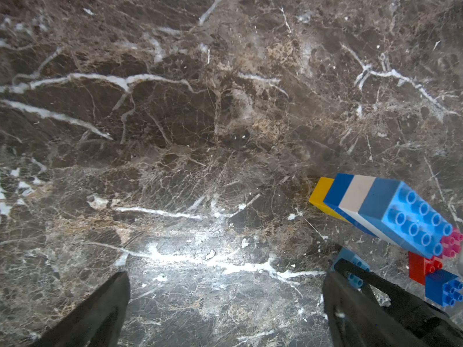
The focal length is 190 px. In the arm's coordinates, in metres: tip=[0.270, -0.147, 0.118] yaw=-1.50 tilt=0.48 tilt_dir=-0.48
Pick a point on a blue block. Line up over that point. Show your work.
Blue block: pixel (442, 287)
Going straight down, the gripper lands at: (197, 219)
Offset right in the image ≈ 0.313 m
Offset up in the image ≈ -0.100 m
Image right, in the arm's axes = (cos(yaw), sin(yaw)) = (cos(-1.50), sin(-1.50)) = (0.071, -0.997)
Image up, in the arm's axes = (-sin(yaw), cos(yaw)) = (0.997, 0.071)
Move = offset right * image right + offset up * image up = 0.313 * (0.071, -0.997) + (-0.100) * (0.997, 0.071) = (-0.077, -0.319) m
Goal = tip + move = (0.270, -0.147) + (-0.077, -0.319) = (0.193, -0.466) m
Length of the move = sqrt((-0.077)^2 + (-0.319)^2) = 0.328 m
Lined up to begin with (within 0.02 m)? 0.328 >= 0.02, so no
